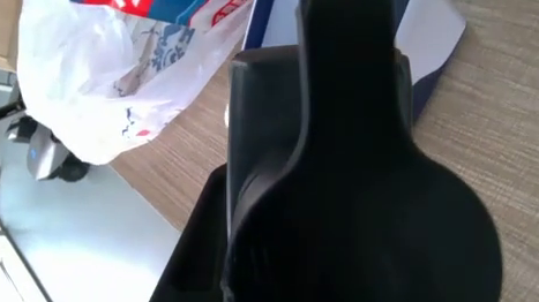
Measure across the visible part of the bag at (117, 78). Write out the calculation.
True size ≈ 15.1 cm
Edge pixels: (19, 72), (203, 85)
Size in pixels = √((203 − 19)² + (85 − 72)²) = 184 px
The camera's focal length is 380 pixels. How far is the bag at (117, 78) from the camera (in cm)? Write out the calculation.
Depth = focal length × true size ÷ size in pixels = 380 × 15.1 ÷ 184 = 31.2 cm
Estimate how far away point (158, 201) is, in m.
0.344
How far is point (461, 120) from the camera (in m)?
0.192
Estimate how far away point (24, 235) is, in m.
2.272
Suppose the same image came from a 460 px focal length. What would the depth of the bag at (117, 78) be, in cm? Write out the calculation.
Depth = focal length × true size ÷ size in pixels = 460 × 15.1 ÷ 184 = 37.8 cm
